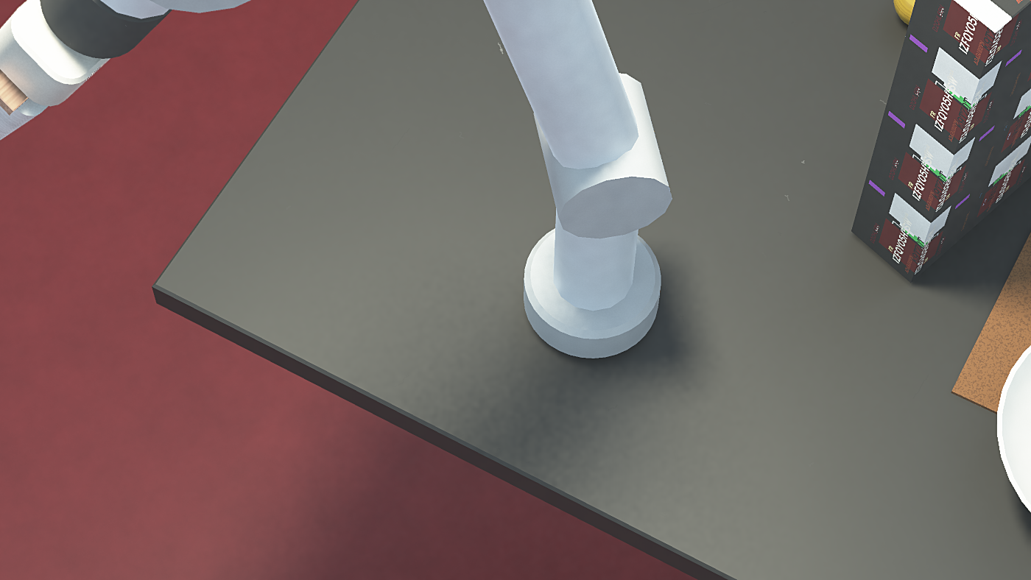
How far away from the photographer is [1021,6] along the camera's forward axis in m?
1.228

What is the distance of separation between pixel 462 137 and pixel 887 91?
295 millimetres

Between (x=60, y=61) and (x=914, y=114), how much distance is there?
1.788 feet

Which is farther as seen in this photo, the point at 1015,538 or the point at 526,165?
the point at 526,165

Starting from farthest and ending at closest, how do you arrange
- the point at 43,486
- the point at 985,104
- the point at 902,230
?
1. the point at 43,486
2. the point at 902,230
3. the point at 985,104

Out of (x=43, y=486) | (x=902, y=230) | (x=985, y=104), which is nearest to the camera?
(x=985, y=104)

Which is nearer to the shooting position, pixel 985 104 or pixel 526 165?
pixel 985 104

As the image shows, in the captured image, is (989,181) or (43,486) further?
(43,486)

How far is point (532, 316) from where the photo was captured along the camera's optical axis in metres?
1.439

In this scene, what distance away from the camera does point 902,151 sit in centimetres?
137.3

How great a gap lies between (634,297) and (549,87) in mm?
268

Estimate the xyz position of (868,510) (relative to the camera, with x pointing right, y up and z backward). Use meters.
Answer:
(0.220, -0.137, -1.395)

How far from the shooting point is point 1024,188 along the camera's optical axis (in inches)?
59.38

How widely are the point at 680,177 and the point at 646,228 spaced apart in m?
0.046

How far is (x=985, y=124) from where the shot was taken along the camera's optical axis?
1.335 meters

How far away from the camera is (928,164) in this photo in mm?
1359

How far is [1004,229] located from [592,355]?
29.4 centimetres

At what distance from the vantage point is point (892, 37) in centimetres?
156.6

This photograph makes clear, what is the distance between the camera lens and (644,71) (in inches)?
61.07

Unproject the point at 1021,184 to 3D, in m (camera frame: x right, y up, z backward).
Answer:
(0.340, 0.071, -1.505)

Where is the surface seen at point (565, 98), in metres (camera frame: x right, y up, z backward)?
(0.027, 0.103, -1.198)

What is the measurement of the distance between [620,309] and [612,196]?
0.159 m

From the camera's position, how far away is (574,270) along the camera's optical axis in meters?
1.384
